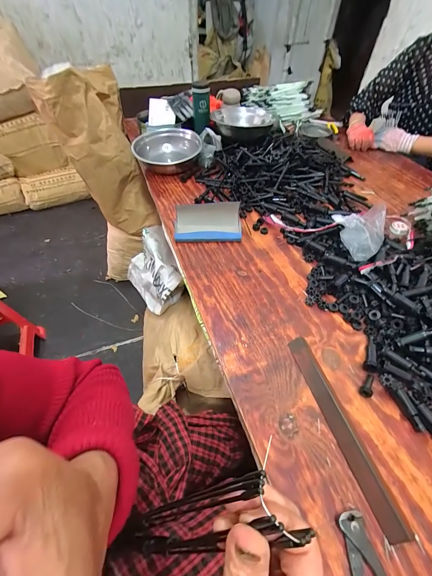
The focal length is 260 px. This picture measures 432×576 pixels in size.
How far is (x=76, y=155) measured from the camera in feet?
3.306

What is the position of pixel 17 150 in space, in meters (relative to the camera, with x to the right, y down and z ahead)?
(-1.503, -1.044, 2.006)

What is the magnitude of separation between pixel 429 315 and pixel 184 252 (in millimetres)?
480

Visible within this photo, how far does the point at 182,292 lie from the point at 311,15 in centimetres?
238.6

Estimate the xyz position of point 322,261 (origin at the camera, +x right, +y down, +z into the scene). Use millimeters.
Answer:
(233, -59, 580)

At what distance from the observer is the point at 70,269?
1754 mm

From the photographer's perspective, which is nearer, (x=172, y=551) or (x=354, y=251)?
(x=172, y=551)

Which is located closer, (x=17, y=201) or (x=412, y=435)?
(x=412, y=435)

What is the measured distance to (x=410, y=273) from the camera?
21.77 inches

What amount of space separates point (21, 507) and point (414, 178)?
112.0 centimetres

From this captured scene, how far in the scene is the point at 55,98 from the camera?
0.898 m

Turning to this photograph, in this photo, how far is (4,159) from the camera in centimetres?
201.2

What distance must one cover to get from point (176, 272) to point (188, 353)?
291mm

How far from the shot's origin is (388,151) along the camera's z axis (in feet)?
3.201

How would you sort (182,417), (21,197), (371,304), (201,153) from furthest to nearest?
1. (21,197)
2. (201,153)
3. (182,417)
4. (371,304)

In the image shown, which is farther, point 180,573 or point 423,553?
point 180,573

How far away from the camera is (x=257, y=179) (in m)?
0.775

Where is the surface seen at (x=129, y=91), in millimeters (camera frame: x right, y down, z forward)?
(-397, -902, 1217)

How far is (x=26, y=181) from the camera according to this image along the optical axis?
2125 mm

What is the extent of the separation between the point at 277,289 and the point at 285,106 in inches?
39.67

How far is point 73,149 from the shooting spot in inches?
38.93

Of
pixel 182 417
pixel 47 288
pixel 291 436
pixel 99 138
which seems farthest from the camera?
pixel 47 288

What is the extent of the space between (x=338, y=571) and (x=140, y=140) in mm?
1140
